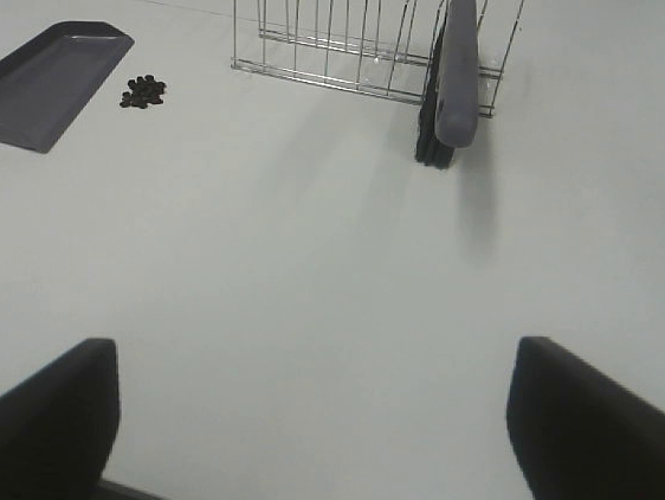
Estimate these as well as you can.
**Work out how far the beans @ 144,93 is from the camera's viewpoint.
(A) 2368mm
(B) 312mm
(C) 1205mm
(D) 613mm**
D

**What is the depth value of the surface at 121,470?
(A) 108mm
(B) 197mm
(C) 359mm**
C

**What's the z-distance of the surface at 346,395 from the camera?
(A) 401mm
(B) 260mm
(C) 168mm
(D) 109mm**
A

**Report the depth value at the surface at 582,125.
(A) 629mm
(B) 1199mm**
A

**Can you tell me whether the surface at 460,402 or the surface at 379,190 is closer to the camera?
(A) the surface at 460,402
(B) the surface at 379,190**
A

